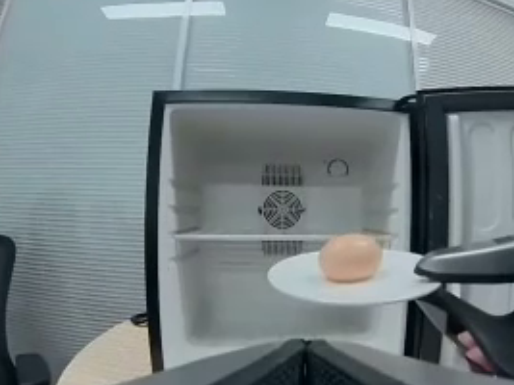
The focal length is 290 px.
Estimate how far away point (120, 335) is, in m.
0.596
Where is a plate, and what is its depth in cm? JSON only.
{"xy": [297, 276], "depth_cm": 24.3}
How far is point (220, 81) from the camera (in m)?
1.185
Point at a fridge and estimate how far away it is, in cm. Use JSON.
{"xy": [255, 176], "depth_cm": 61.6}
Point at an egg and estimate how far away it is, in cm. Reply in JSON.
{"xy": [349, 258], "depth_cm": 23.0}
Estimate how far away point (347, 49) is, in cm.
126.4
